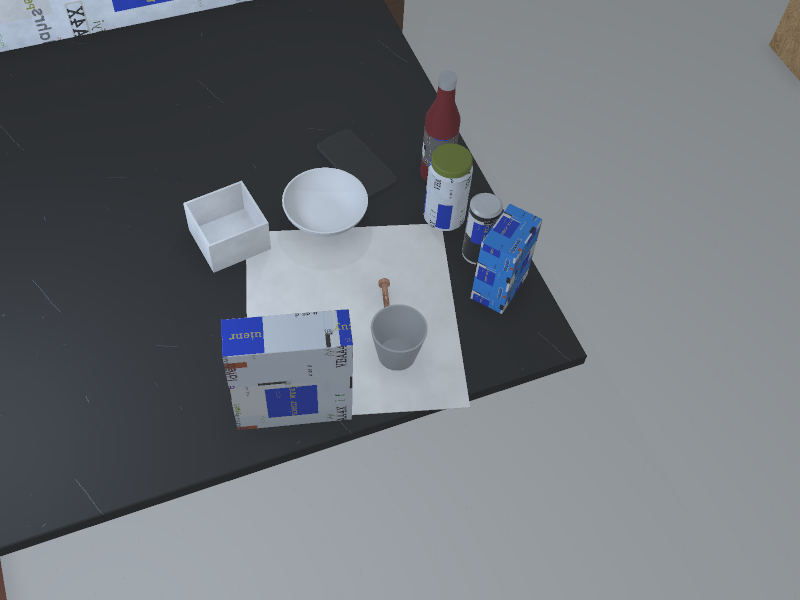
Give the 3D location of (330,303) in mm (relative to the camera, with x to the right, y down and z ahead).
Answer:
(-114, 6, 1553)

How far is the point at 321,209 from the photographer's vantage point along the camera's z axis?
5.439 feet

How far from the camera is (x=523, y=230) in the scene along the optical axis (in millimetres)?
1465

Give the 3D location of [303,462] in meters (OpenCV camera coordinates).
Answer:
(-0.224, 0.378, 2.191)

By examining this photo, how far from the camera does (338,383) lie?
133.7 cm

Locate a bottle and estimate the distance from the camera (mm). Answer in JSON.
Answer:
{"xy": [441, 120], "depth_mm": 1586}

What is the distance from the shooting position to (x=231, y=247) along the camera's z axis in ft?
5.081

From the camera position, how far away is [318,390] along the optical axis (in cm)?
134.7

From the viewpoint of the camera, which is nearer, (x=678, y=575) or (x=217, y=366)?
(x=217, y=366)

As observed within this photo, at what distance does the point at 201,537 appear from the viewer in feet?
6.824

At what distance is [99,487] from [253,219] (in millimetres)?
519

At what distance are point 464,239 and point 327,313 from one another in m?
0.388

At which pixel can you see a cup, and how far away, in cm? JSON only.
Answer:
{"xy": [398, 335], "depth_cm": 151.2}

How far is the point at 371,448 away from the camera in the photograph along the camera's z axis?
2220 millimetres

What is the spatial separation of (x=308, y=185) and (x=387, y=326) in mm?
335

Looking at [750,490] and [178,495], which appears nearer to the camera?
[178,495]

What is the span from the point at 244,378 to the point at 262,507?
914 mm

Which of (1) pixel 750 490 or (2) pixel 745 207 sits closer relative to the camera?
(1) pixel 750 490

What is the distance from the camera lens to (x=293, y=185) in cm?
165.1
